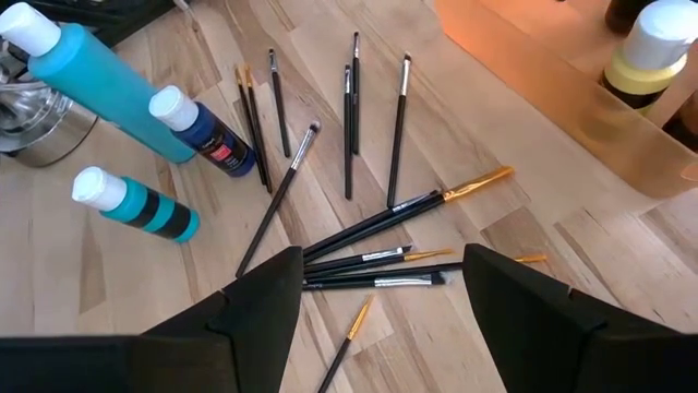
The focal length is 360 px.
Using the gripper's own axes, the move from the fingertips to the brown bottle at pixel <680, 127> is 163mm to the right, 24mm up and 94mm forward.
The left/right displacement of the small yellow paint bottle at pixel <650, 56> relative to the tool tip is 139mm to the right.
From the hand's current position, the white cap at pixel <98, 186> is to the left.
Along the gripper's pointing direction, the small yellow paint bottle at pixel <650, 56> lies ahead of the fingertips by 97mm.
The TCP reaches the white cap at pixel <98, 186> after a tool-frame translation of 189mm to the left, 23mm down and 133mm forward.
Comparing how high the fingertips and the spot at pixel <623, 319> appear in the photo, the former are higher.
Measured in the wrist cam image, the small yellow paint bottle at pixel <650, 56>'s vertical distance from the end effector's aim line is 60mm up.
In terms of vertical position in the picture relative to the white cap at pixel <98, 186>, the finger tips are further down.
